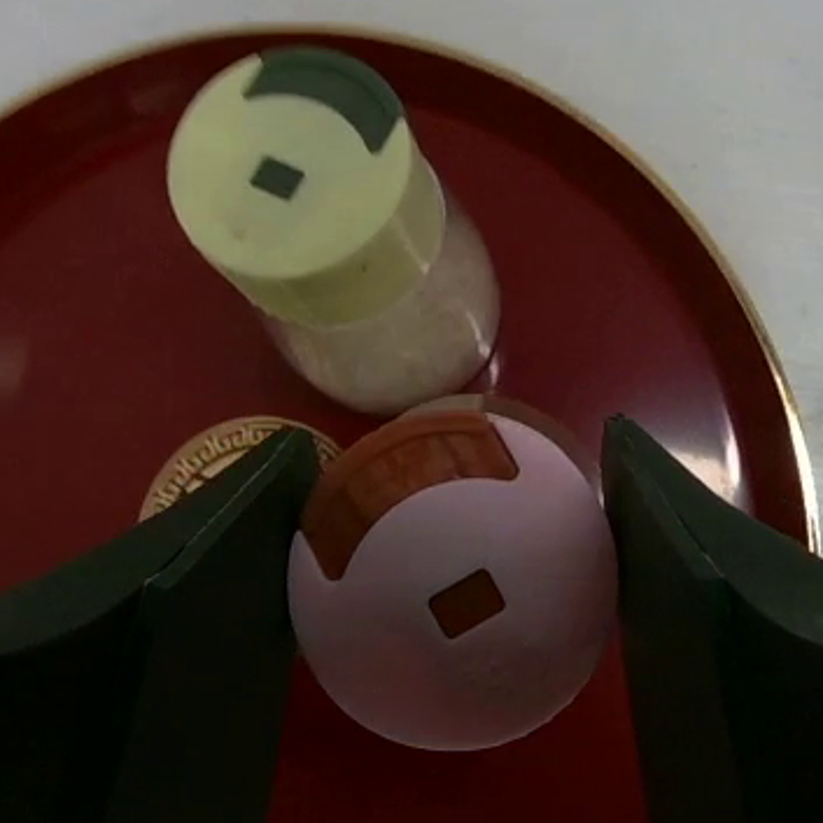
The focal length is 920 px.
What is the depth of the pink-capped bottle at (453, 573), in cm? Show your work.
True span ≈ 4.5 cm
Edge pixels: (453, 411), (453, 749)
Span in the image = 749 - 411 = 338 px
Distance = focal length · true span / span in the image = 920 · 4.5 / 338 = 12.2 cm
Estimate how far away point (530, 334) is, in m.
0.269
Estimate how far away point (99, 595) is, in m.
0.082
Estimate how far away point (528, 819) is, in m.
0.237
